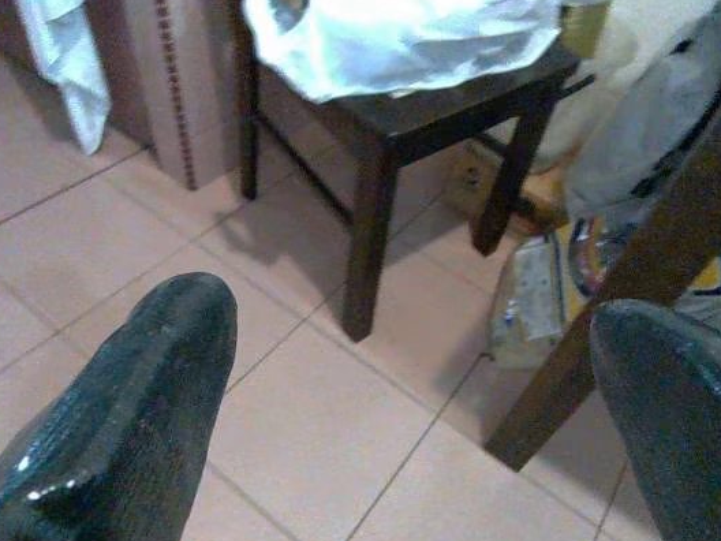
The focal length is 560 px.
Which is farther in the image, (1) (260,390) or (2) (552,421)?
(1) (260,390)

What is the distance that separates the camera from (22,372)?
83.0 centimetres

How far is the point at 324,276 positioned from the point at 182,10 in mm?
476

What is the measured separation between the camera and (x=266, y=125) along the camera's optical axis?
2.998ft

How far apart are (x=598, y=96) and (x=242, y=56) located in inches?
23.88

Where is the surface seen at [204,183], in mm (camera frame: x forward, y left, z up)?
(1105, 306, 170)

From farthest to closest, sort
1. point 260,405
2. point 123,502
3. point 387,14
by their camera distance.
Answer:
point 260,405, point 387,14, point 123,502

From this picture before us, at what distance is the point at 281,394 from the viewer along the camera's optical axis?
2.793ft

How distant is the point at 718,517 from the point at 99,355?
0.079 meters

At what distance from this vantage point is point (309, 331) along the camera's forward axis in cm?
92.3

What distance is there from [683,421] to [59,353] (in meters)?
0.932

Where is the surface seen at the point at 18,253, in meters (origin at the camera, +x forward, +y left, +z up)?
(0.955, 0.576, 0.029)

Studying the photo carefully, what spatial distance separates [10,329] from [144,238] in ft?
0.825

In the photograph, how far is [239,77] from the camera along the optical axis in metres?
0.882

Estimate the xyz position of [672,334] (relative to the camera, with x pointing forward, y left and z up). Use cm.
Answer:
(7.8, -4.5, -0.9)

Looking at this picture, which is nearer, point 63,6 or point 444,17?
point 444,17

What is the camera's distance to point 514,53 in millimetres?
717

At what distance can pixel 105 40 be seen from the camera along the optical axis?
0.968m

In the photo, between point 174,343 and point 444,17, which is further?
point 444,17

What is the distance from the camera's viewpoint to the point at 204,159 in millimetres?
1066

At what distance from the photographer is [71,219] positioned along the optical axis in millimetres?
1013

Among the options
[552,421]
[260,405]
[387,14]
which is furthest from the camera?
[260,405]

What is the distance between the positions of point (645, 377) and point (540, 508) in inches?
31.54
